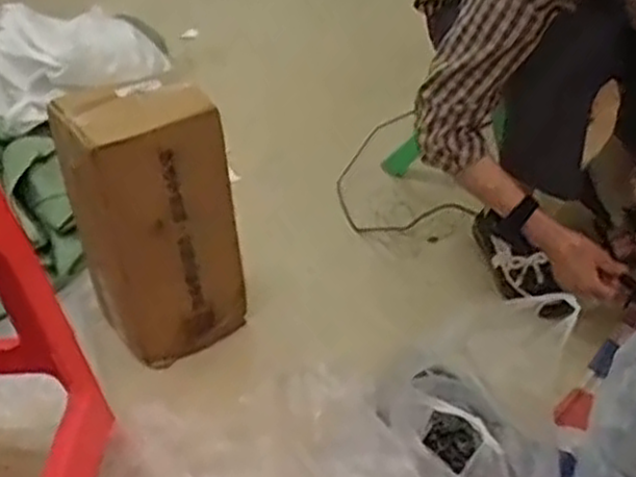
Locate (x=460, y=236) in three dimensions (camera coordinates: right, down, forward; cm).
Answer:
(22.5, -0.2, 130.6)

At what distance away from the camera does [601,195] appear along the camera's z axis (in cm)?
135.3

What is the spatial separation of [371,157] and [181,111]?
0.506 meters

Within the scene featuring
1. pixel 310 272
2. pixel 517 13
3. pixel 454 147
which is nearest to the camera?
pixel 517 13

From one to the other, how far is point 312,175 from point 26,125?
0.601 m

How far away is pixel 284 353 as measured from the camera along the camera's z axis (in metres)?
1.384

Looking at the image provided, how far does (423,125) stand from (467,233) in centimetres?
24.9

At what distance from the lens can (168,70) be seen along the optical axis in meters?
2.030

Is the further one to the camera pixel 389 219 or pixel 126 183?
pixel 389 219

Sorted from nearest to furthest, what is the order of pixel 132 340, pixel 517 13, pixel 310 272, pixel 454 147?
pixel 517 13 < pixel 454 147 < pixel 132 340 < pixel 310 272

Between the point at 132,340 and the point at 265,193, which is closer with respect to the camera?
the point at 132,340

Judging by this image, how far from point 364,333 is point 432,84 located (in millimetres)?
465

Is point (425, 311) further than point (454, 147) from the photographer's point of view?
Yes

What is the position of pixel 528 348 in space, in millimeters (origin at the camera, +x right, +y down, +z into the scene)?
(264, 138, 1034)

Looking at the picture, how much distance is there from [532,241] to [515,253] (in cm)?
4.6

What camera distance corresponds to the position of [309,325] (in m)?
1.391

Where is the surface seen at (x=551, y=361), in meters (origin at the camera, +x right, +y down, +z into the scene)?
(0.294, 0.156, 1.038)

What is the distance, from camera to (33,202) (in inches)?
58.31

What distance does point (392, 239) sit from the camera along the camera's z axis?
136.6cm

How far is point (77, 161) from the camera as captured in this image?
105.3 cm

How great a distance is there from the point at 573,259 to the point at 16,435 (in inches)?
30.57

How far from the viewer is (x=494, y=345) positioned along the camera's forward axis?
41.41 inches

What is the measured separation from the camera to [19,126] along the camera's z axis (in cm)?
167.8
